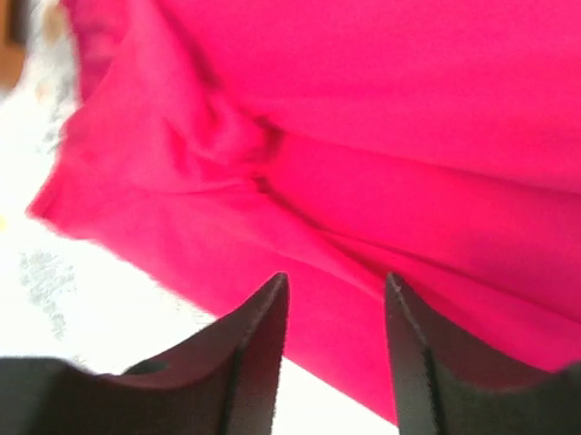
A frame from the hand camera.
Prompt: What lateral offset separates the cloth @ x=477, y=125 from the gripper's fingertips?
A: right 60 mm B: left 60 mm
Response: A: right 60 mm

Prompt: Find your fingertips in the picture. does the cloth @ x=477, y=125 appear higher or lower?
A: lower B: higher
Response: B: higher

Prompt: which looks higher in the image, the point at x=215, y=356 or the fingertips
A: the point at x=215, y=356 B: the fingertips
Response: B: the fingertips

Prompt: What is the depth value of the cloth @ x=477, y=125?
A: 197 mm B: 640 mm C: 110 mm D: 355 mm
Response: A: 197 mm

